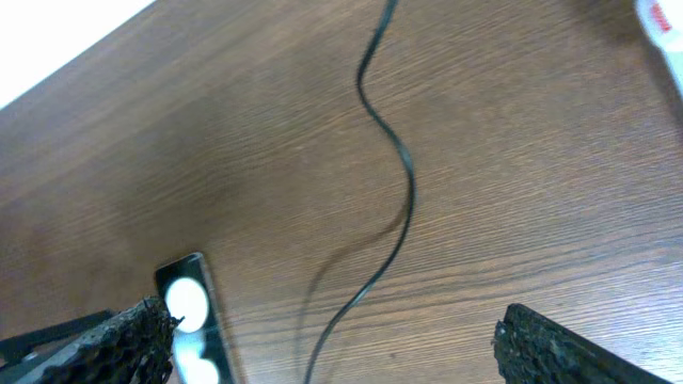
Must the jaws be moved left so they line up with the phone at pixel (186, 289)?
Yes.
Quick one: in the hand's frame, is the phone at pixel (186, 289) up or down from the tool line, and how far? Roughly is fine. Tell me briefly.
Move 173 millimeters down.
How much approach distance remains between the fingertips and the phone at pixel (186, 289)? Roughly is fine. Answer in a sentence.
Projected onto the approach axis, the distance from the fingertips to the phone at pixel (186, 289) comes to 213 millimeters.
